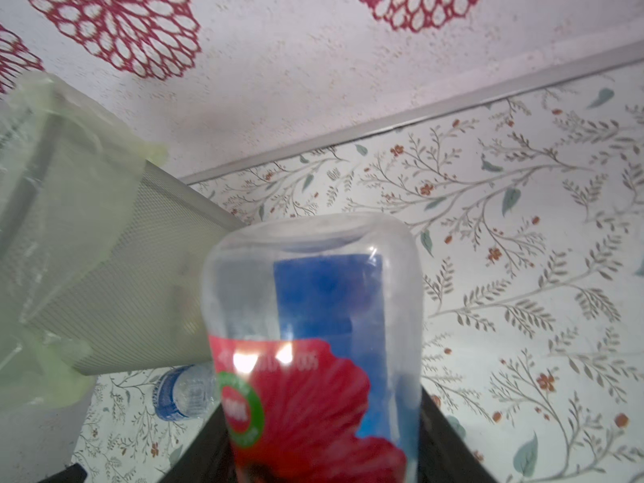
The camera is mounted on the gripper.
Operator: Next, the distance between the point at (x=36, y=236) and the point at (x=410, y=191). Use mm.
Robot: The distance is about 358 millimeters.
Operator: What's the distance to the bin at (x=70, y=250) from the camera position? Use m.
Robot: Maybe 0.202 meters.
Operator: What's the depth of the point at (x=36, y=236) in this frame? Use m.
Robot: The point at (x=36, y=236) sits about 0.185 meters away.
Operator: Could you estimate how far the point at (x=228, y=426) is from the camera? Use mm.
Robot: Approximately 68 millimeters.
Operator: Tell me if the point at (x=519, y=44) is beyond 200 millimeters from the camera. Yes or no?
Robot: yes
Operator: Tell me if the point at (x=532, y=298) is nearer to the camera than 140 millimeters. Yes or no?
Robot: no
